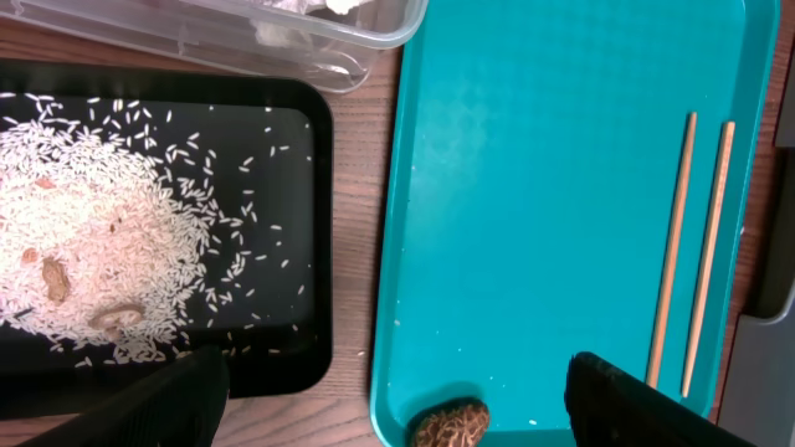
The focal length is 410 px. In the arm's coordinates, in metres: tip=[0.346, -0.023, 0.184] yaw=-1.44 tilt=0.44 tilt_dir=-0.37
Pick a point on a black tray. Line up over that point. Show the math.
Black tray: at (47, 386)
Where the gripper would land: (336, 252)
Gap right in the image ~ -0.174 m
Gap up in the image ~ -0.078 m
Image right, in the arm's axes = (cos(yaw), sin(yaw)) = (cos(-1.44), sin(-1.44)) = (0.130, -0.991)
Image up, in the arm's axes = (-sin(yaw), cos(yaw)) = (0.991, 0.130)
Move = gap right * image right + gap up * image up = -0.174 * (0.130, -0.991) + (-0.078) * (0.991, 0.130) = (-0.100, 0.162) m
Goal = tip + move = (0.346, -0.023) + (-0.100, 0.162) = (0.246, 0.139) m
Distance to move = sqrt((-0.100)**2 + 0.162**2) = 0.190 m
Lined up already (within 0.02 m)? 0.190 >= 0.02, so no
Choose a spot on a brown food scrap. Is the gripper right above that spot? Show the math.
Brown food scrap: at (54, 272)
Where the gripper would land: (336, 252)
Gap right in the image ~ -0.168 m
Gap up in the image ~ -0.008 m
Image right, in the arm's axes = (cos(yaw), sin(yaw)) = (cos(-1.44), sin(-1.44)) = (0.130, -0.991)
Image up, in the arm's axes = (-sin(yaw), cos(yaw)) = (0.991, 0.130)
Move = gap right * image right + gap up * image up = -0.168 * (0.130, -0.991) + (-0.008) * (0.991, 0.130) = (-0.030, 0.165) m
Goal = tip + move = (0.346, -0.023) + (-0.030, 0.165) = (0.316, 0.142) m
Distance to move = sqrt((-0.030)**2 + 0.165**2) = 0.168 m
Lined up (within 0.02 m)? 0.168 >= 0.02, so no
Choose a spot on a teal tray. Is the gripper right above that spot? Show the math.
Teal tray: at (553, 86)
Where the gripper would land: (336, 252)
Gap right in the image ~ 0.160 m
Gap up in the image ~ 0.123 m
Image right, in the arm's axes = (cos(yaw), sin(yaw)) = (cos(-1.44), sin(-1.44)) = (0.130, -0.991)
Image up, in the arm's axes = (-sin(yaw), cos(yaw)) = (0.991, 0.130)
Move = gap right * image right + gap up * image up = 0.160 * (0.130, -0.991) + 0.123 * (0.991, 0.130) = (0.143, -0.143) m
Goal = tip + move = (0.346, -0.023) + (0.143, -0.143) = (0.489, -0.166) m
Distance to move = sqrt(0.143**2 + (-0.143)**2) = 0.202 m
Lined up (within 0.02 m)? 0.202 >= 0.02, so no
